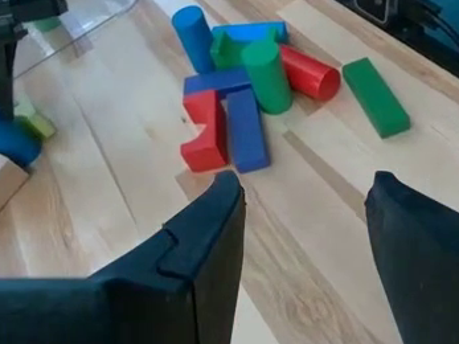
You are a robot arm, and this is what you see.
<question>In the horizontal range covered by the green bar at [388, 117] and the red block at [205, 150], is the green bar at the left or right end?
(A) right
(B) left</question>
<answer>A</answer>
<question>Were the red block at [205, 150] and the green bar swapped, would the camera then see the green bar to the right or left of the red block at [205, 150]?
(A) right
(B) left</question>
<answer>B</answer>
